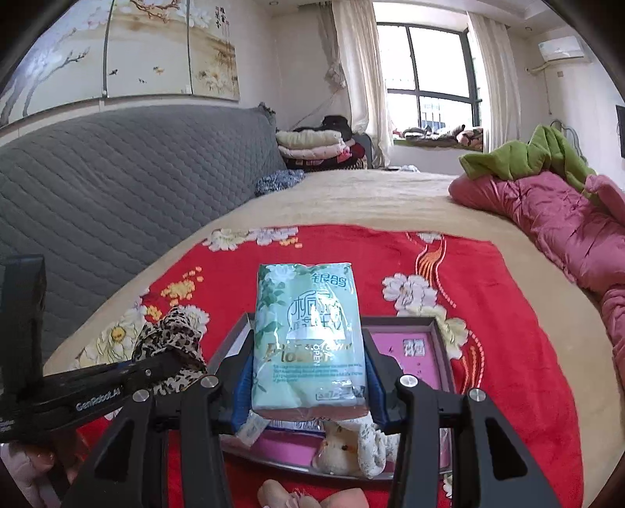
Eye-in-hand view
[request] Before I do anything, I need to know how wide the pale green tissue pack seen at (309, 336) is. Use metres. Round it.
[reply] I'd say 0.05 metres.
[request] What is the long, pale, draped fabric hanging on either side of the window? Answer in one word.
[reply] Curtains
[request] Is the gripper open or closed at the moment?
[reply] Partly open, around a pack
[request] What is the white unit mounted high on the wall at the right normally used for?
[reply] It is used to cool or heat the air in a room.
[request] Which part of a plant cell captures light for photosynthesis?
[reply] The chloroplast
